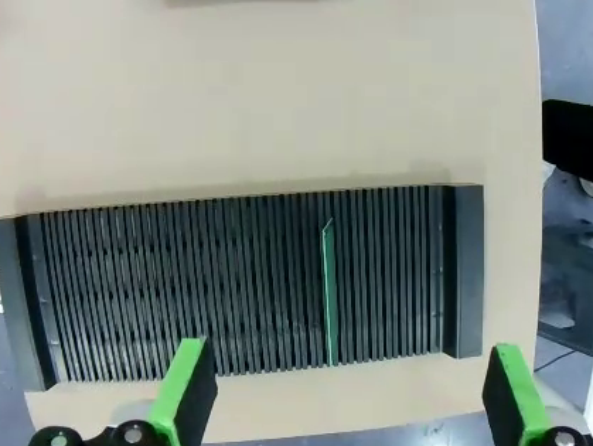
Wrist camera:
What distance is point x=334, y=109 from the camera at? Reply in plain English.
The distance between the lens and point x=334, y=109 is 19.2 inches.
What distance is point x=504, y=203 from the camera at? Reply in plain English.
The distance between the lens and point x=504, y=203 is 20.4 inches.
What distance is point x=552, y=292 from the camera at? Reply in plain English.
The distance between the lens and point x=552, y=292 is 57.0 inches.
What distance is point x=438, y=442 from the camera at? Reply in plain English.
The distance between the lens and point x=438, y=442 is 60.8 inches.
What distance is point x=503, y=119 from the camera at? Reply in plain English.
The distance between the lens and point x=503, y=119 is 19.8 inches.
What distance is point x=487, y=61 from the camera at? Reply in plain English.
The distance between the lens and point x=487, y=61 is 19.4 inches.
